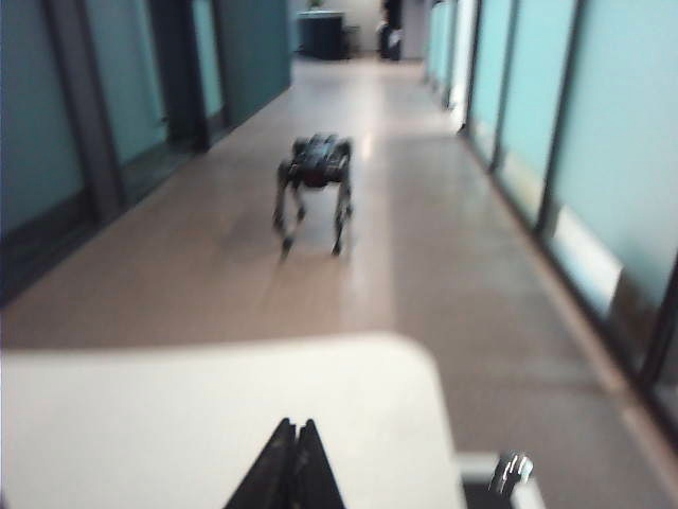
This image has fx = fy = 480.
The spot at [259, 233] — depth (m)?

2.331 meters

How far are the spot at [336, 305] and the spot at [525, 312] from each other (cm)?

66.9 centimeters

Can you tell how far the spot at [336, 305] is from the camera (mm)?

1748 millimeters

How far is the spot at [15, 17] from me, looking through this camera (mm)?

1772 millimeters

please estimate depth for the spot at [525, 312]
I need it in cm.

169.8 centimeters

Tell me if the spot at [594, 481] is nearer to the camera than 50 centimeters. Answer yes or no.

no

